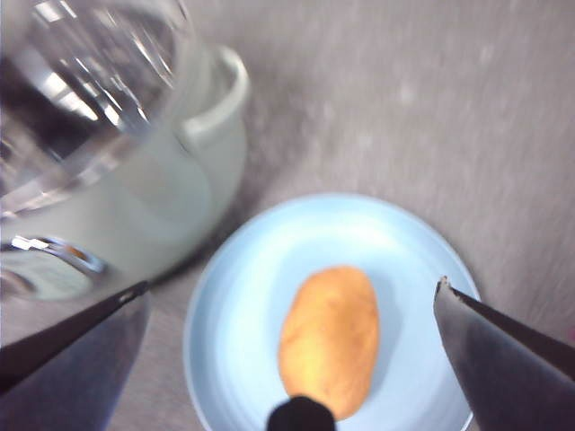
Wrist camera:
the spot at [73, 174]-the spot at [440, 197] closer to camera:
the spot at [73, 174]
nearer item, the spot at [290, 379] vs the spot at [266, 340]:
the spot at [290, 379]
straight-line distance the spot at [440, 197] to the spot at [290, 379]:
0.19 metres
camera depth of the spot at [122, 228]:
0.26 metres
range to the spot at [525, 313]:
0.28 metres
